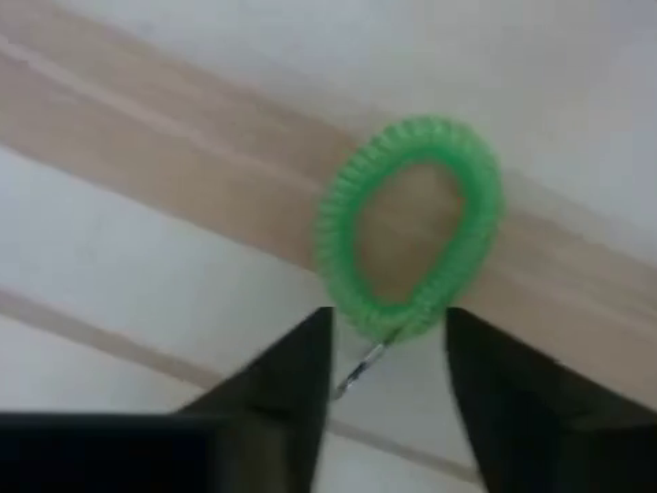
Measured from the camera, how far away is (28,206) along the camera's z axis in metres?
0.110

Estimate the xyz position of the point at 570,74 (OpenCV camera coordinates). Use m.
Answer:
(0.054, -0.038, 0.097)

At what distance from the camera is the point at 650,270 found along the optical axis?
10.9 centimetres

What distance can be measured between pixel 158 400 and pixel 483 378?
9.1cm

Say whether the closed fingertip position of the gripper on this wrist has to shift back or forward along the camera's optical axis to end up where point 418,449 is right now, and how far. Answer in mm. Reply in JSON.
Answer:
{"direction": "forward", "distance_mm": 19}

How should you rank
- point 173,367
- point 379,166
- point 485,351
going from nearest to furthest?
point 485,351, point 379,166, point 173,367

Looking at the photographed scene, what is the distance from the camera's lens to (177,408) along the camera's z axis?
0.412ft

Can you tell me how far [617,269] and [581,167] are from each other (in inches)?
1.14

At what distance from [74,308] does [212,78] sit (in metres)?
0.069

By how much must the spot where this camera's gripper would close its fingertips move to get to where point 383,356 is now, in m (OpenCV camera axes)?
(0.000, 0.011, 0.010)

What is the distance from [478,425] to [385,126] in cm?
6.6

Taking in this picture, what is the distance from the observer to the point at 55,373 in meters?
0.124

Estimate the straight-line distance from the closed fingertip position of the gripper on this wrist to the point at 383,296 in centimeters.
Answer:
0.8

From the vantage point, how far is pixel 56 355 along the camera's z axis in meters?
0.122

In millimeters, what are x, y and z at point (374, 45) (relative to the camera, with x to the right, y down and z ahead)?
(10, -44, 97)

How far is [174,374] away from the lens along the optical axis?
0.402 feet

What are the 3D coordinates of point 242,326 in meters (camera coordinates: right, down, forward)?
(-0.022, 0.021, 0.118)

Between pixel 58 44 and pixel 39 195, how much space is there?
0.035 metres

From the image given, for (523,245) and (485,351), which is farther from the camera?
(523,245)

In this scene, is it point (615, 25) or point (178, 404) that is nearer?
point (615, 25)

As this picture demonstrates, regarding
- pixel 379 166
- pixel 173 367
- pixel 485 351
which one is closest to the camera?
pixel 485 351

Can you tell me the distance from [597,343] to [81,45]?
145 millimetres

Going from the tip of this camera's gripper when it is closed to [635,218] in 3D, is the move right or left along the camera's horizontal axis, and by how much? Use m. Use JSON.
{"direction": "right", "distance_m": 0.060}

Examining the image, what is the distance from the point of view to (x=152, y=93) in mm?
101

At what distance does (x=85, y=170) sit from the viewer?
0.107m

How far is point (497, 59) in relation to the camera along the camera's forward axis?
96mm

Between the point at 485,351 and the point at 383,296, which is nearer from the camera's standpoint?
the point at 485,351
